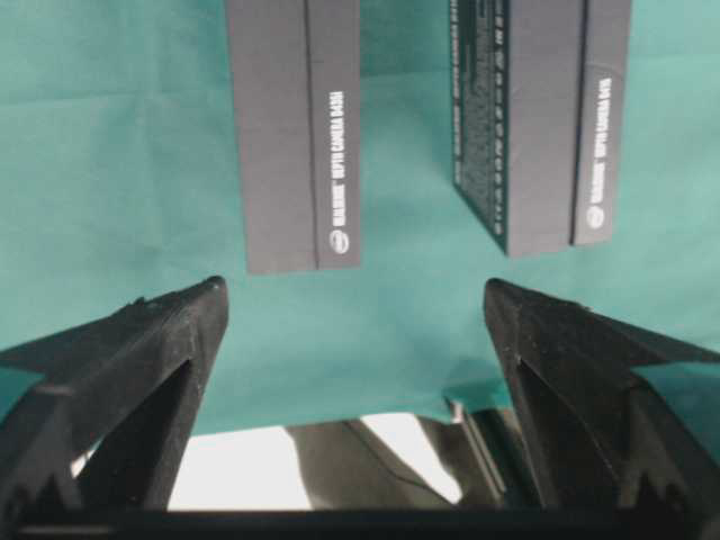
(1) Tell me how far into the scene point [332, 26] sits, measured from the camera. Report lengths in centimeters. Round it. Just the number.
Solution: 28
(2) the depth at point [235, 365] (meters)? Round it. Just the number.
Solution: 0.45
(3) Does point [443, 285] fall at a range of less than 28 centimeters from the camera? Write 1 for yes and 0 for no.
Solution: 0
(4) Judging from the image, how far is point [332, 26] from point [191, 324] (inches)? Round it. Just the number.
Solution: 7
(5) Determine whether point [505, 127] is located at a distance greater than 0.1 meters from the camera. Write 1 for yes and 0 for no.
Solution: 1
